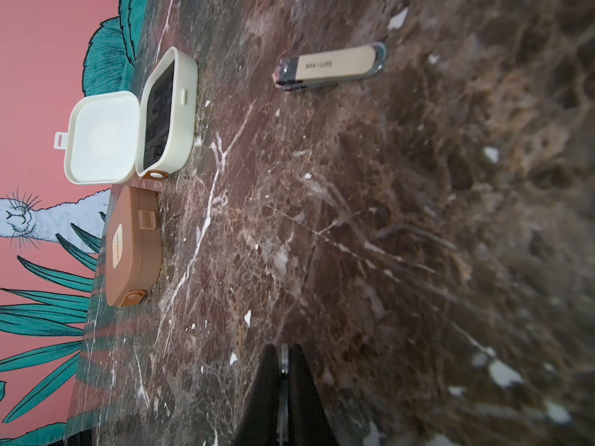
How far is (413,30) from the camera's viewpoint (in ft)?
0.307

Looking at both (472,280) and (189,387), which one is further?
(189,387)

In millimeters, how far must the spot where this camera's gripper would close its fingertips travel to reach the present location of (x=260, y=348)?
45

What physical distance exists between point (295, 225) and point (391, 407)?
0.251ft

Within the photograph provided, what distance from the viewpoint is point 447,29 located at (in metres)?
0.086

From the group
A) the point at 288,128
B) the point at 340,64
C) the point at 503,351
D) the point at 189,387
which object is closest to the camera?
the point at 503,351

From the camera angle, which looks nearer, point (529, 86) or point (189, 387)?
point (529, 86)

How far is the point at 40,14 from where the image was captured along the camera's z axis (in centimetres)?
34.2

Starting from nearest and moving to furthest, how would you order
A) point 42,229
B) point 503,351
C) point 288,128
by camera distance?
point 503,351 → point 288,128 → point 42,229

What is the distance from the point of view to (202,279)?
0.607ft

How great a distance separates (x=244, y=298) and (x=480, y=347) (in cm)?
11.2

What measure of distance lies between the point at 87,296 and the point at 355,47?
65.6 cm

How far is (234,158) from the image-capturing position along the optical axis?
0.169 m

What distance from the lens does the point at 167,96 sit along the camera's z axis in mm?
238

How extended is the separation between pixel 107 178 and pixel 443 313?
0.343 meters

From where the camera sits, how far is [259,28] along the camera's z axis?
161 mm

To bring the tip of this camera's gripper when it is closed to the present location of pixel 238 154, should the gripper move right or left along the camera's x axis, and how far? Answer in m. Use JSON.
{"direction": "left", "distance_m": 0.035}

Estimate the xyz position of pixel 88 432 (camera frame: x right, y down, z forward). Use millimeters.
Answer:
(-331, 310, 382)

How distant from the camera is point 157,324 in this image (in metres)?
0.236

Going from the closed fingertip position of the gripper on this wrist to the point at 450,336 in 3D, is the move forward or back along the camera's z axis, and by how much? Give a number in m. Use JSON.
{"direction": "back", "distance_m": 0.017}

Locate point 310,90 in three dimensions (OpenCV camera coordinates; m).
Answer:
(0.006, -0.063, 0.126)

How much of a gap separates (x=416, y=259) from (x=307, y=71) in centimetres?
8.9

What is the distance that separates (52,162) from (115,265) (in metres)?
0.305

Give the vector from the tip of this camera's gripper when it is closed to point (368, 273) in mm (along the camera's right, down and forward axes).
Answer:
(33, -30, 2)

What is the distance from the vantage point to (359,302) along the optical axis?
10.0 centimetres

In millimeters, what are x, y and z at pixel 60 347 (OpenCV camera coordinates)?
(-503, 246, 504)
